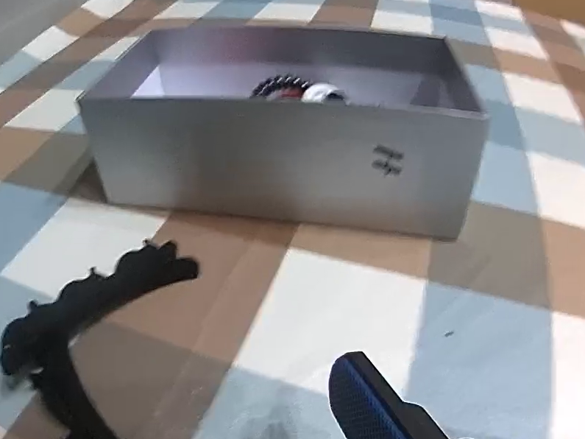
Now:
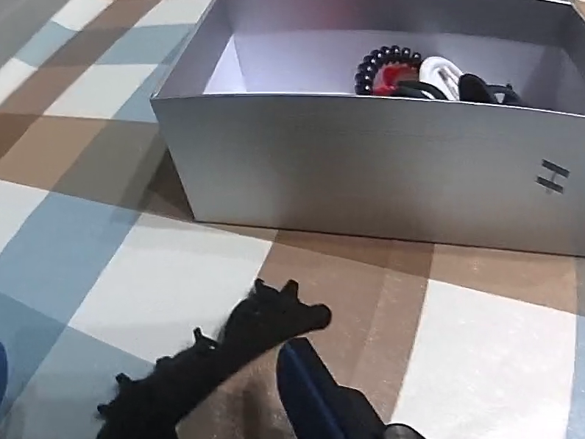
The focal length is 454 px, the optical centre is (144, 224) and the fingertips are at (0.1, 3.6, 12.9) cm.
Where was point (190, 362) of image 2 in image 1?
[82, 290]
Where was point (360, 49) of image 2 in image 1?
[259, 78]
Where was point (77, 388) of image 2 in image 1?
out of view
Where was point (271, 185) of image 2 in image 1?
[168, 173]
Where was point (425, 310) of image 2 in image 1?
[281, 269]
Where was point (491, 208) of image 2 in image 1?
[344, 190]
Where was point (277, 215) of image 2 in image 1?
[172, 198]
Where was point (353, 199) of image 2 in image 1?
[234, 186]
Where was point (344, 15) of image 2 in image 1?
[248, 50]
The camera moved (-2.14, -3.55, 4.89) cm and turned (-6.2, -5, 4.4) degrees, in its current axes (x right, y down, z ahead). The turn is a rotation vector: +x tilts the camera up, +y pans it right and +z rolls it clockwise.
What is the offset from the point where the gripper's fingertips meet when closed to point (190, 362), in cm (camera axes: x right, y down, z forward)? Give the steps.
Match in image 1: (82, 290)
Lens distortion: small
Without the rotation = (82, 290) rotated by (6.2, 5, -4.4) degrees = (126, 243)
Shift in y = 243 - 362 = -119 px
Pixels from centre = 243 - 224 = 19 px
Depth = (focal length * move down - pixels from centre * move ahead) / shift = (454 * (-3.55) - 19 * 4.89) / (-119) = (-1611.7 - 92.91) / (-119) = -1704.61 / (-119) = 14.3 cm
Right of the camera ≈ 1.5 cm
Down from the camera ≈ 4.5 cm
Offset = (right, down, depth) - fingertips = (1.5, 4.5, 14.3) - (0.1, 3.6, 12.9) = (1.4, 0.9, 1.4) cm
Between the fingers? maybe
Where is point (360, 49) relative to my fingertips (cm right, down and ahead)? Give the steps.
Match in image 1: (259, 78)
Lens distortion: too large to triangulate
Depth ≈ 19.3 cm
Right of the camera ≈ 10.6 cm
Down from the camera ≈ -8.5 cm
Offset = (right, down, depth) - fingertips = (10.6, -8.5, 19.3) - (0.1, 3.6, 12.9) = (10.5, -12.1, 6.4) cm
Between the fingers? no
